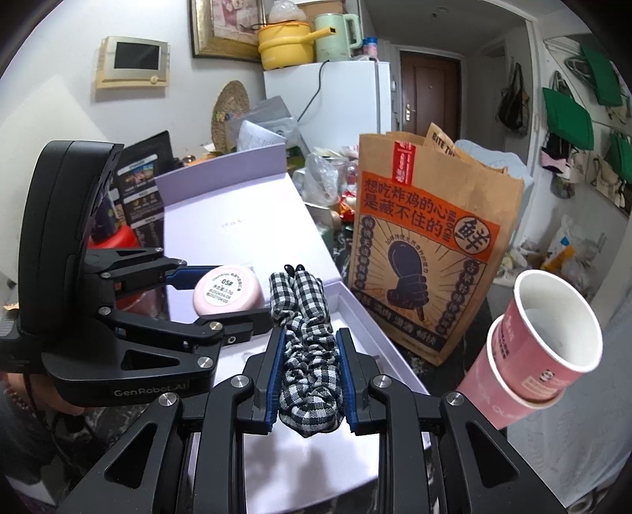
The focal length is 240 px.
**How far into the scene is the black-and-white checked scrunchie @ (306, 348), counting from the camera? In mm, please.**
111 mm

**Between point (284, 458) and point (503, 242), what's closest to the camera?**
point (503, 242)

**How far does point (433, 151) lie from the point of view of this shot? In mm, please.**
160 mm

**What's the depth of point (356, 103) in this frame? In mm, please.**
765 mm

**What distance is point (498, 342) from the camera at? In mm, please.**
124 mm

